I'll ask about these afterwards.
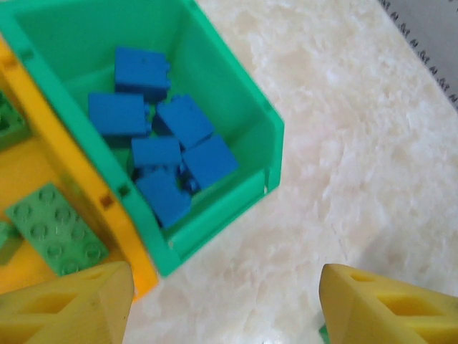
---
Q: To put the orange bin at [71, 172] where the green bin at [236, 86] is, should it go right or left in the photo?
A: Right.
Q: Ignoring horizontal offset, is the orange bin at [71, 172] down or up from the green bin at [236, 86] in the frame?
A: Down.
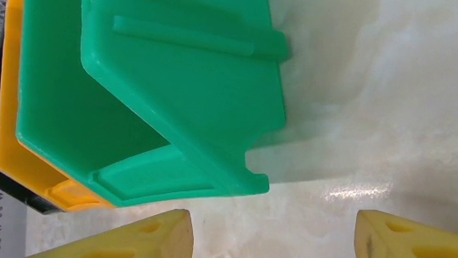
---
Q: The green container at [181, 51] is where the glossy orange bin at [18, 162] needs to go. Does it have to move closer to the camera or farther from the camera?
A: Closer.
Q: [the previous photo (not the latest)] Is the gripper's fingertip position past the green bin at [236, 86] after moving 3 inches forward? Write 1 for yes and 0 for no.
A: 0
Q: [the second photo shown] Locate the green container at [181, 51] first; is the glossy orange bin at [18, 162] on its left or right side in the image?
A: Left.
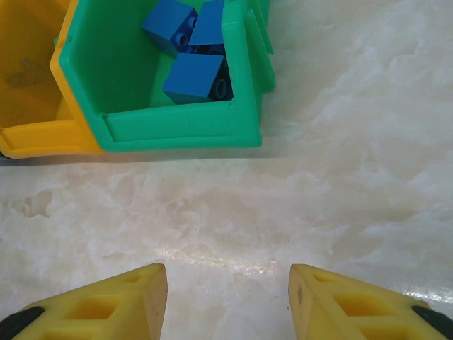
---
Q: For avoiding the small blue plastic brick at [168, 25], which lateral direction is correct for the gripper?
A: Right.
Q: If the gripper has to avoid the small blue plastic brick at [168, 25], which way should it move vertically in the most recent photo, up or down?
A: Down.
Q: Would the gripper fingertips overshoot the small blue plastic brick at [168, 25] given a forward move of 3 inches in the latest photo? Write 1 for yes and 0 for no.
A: 0
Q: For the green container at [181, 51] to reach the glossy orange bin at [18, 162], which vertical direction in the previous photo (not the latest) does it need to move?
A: Down.
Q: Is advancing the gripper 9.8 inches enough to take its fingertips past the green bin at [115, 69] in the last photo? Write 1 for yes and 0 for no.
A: 1
